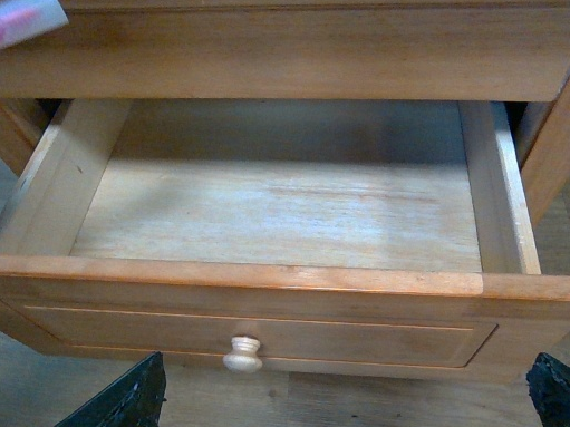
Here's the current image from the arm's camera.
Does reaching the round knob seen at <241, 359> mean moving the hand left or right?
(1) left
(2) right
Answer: 1
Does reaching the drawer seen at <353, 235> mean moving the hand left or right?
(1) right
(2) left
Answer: 1
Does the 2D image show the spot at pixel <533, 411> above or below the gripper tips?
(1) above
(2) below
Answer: 2
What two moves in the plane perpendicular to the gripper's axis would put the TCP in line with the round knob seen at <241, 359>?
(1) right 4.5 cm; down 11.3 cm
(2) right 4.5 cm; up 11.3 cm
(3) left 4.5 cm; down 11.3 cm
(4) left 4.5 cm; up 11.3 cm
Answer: 3
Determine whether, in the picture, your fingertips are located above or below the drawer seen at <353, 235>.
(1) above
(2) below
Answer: 2
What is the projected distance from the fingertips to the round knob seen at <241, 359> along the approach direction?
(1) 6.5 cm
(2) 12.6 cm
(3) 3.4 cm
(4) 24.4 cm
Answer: 2
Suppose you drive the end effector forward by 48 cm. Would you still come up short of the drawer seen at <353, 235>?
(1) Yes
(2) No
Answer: 2
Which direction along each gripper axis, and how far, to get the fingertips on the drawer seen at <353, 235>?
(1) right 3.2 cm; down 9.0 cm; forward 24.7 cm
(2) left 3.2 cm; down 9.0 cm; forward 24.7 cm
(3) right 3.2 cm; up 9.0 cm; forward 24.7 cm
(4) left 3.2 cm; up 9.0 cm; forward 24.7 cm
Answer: 1
